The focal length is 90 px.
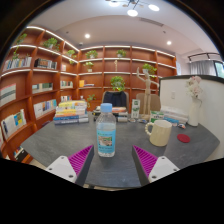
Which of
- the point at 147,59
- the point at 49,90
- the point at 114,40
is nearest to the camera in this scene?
the point at 49,90

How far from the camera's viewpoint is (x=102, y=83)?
2434mm

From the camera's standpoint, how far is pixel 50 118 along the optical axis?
1.610m

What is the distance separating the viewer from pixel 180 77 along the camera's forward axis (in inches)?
28.06

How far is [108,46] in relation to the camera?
2.060m

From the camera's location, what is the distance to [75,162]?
87 mm

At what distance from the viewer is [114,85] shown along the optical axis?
2357 millimetres

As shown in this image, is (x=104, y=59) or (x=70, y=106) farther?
(x=104, y=59)

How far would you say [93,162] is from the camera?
0.226 metres

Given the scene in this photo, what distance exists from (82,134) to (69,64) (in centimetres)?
269.9

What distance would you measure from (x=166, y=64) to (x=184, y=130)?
8.385 ft

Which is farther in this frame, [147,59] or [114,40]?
[147,59]

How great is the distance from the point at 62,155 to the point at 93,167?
12.1 cm

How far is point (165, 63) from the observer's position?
211.4 cm

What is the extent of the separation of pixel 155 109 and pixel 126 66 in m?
1.762

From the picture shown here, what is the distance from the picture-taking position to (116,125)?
493 mm

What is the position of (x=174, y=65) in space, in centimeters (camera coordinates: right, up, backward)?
(206.8, 153.6, -202.2)

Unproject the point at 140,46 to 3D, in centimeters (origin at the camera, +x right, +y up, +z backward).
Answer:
(83.9, 195.3, -196.8)

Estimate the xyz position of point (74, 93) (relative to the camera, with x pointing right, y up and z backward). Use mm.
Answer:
(-1266, 599, -2675)

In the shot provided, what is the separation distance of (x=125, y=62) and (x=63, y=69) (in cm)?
179.9

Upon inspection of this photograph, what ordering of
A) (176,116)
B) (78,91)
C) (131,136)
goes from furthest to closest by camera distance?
(78,91) > (176,116) > (131,136)

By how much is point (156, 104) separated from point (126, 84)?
151.9 centimetres
